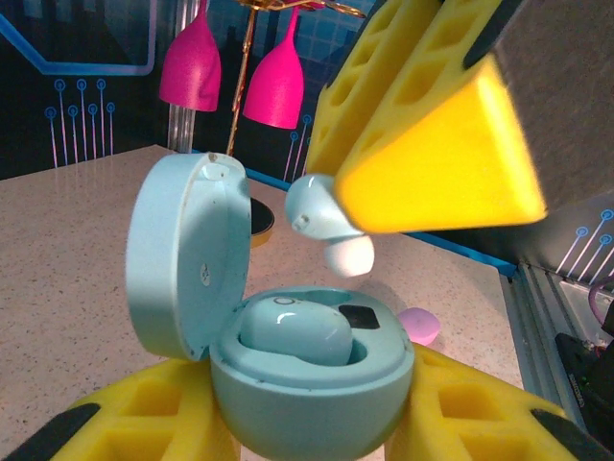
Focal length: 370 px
I need the actual distance from the lid near (x=190, y=226) to the light blue earbud near (x=308, y=330), not the on-screen one. Give it in mm.
Approximately 31 mm
How much jaw opening does the light blue earbud near (x=308, y=330) require? Give it in mm.
Approximately 10 mm
How far away does the light-blue charging case near (x=291, y=408) sit from the point where this was shot? Give it in mm.
Approximately 56 mm
length the light blue earbud near (x=308, y=330) please
Give it in mm.
Approximately 21 mm
